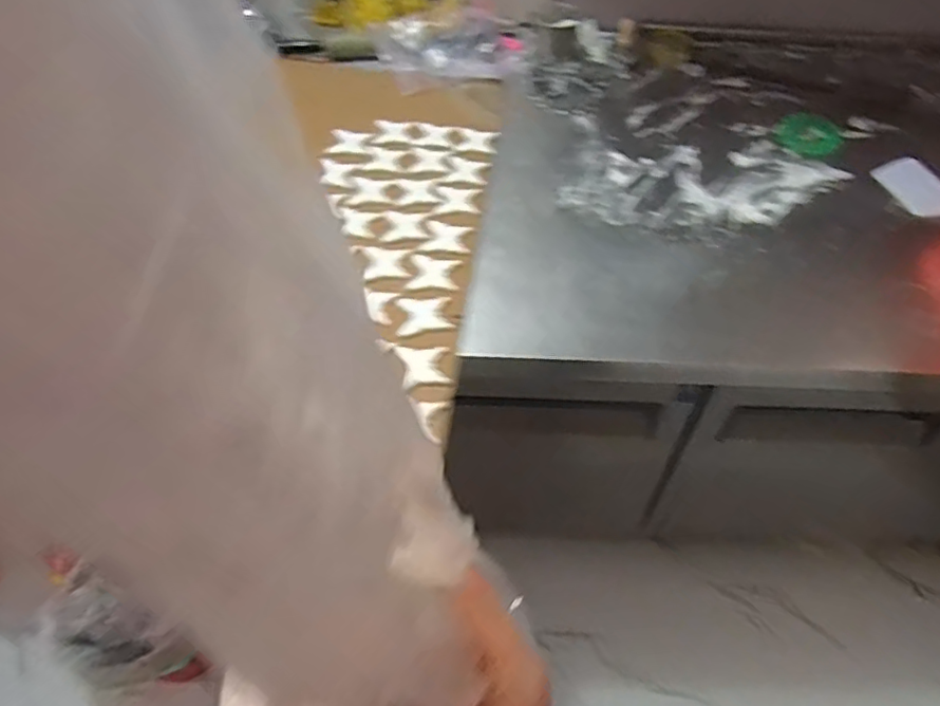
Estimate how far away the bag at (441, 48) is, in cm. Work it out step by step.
Endpoints: (376, 54), (531, 36)
True size ≈ 28.8 cm
Apparent size = √((531 − 376)² + (54 − 36)²) = 156 px
Focal length ≈ 630 px
Depth = focal length × true size ÷ apparent size = 630 × 28.8 ÷ 156 = 116.3 cm
